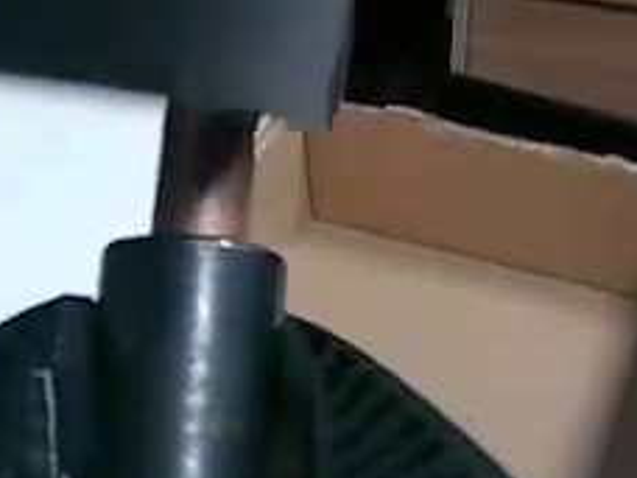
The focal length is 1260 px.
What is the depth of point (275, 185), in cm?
40.2
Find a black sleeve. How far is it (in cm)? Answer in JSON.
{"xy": [180, 465], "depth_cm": 12.5}
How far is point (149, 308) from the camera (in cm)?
12.7
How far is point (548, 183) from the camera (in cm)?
38.2
